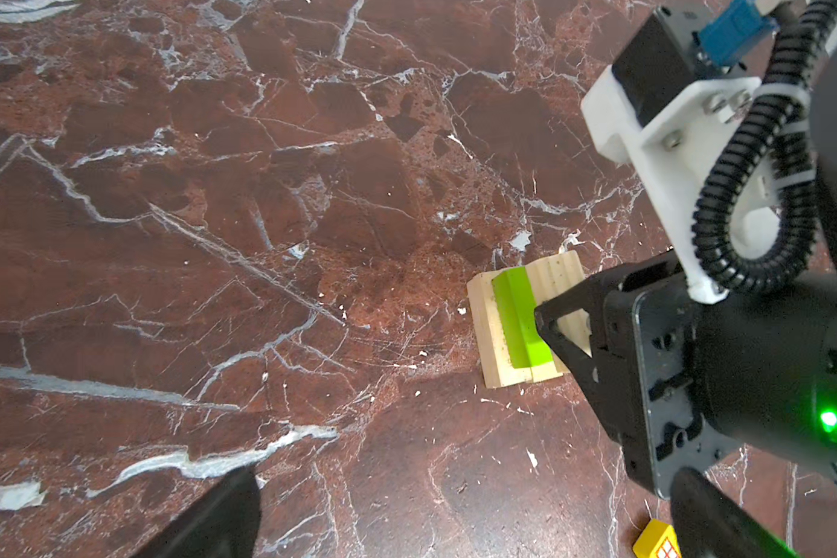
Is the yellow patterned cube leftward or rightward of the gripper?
right
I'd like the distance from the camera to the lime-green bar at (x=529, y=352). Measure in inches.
10.2 in
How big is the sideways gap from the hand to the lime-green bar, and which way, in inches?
right by 1.6 in
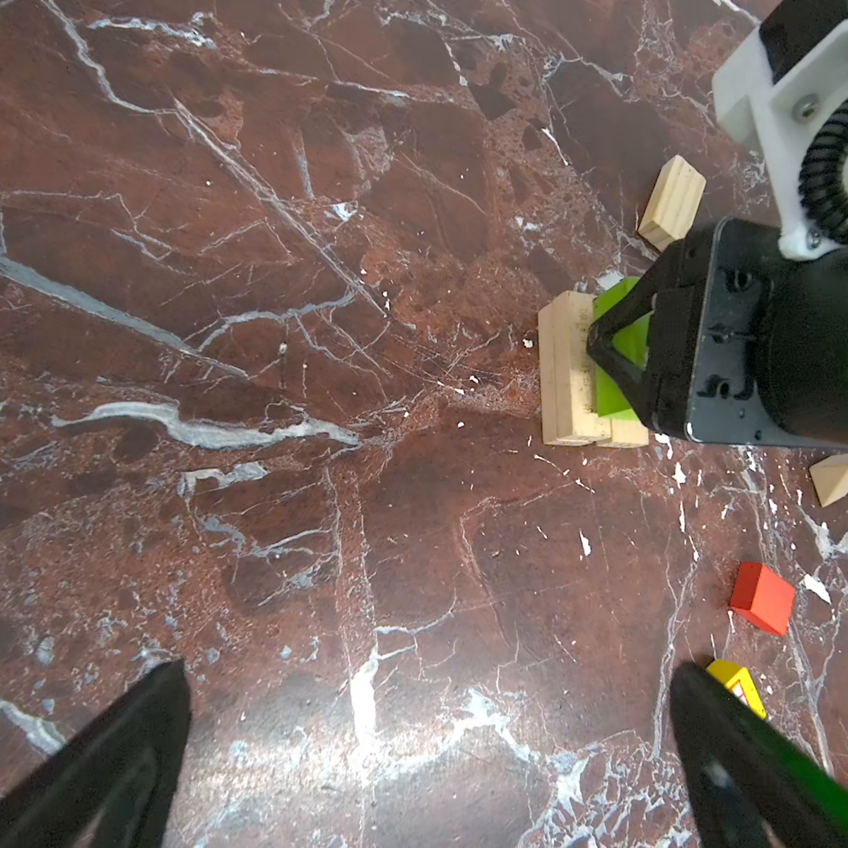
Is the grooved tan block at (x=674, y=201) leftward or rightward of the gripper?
right
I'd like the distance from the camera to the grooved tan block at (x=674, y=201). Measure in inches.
12.6 in
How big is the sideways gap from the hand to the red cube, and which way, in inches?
right by 8.1 in
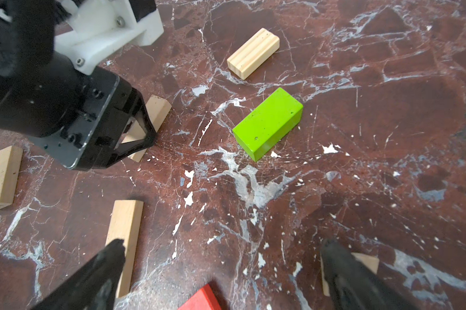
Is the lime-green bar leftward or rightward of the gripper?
right
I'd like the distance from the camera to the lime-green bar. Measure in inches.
7.1 in
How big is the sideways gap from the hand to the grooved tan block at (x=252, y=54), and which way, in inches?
right by 1.6 in
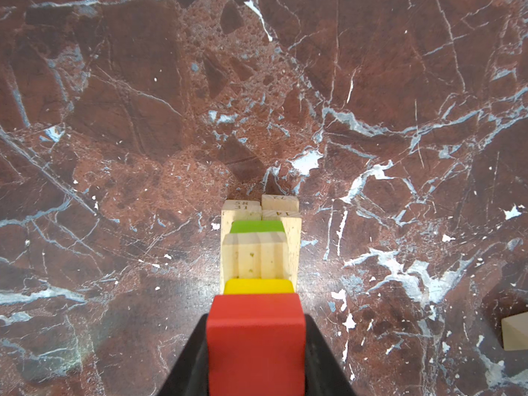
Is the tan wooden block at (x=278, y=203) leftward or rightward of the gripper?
right
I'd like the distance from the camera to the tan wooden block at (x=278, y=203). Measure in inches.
6.6 in
